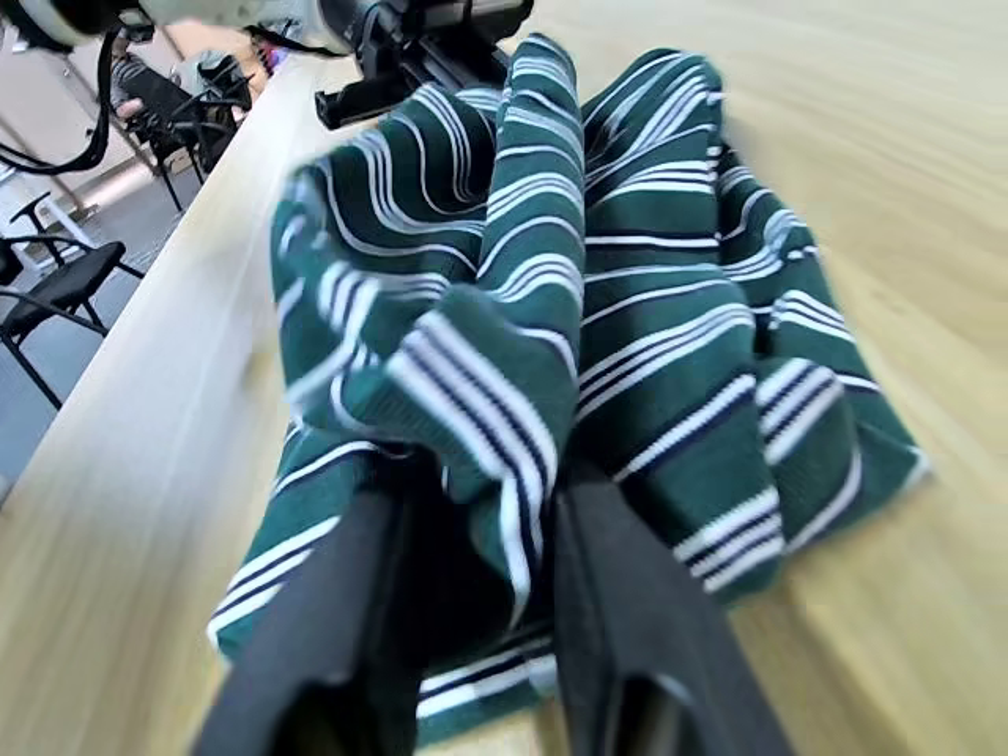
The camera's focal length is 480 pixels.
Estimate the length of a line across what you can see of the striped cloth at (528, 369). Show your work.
Actual size: about 16.3 cm
Opposite edges: (271, 499), (807, 229)
Size in pixels = sqrt((807 - 271)^2 + (499 - 229)^2) = 600 px
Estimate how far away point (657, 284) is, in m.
0.125
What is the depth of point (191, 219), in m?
0.417
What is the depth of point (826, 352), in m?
0.117
